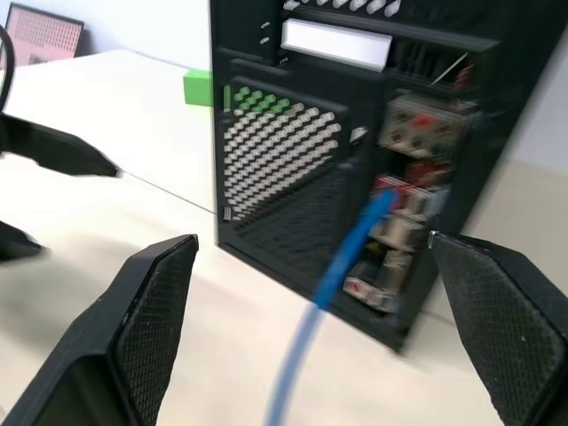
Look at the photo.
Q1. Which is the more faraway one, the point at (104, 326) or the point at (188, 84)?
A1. The point at (188, 84)

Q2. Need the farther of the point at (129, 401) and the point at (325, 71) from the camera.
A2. The point at (325, 71)

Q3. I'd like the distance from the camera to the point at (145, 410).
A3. 6.6 cm

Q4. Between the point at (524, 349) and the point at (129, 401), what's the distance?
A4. 7.2 cm

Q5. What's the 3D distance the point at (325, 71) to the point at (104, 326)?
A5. 17.2 cm

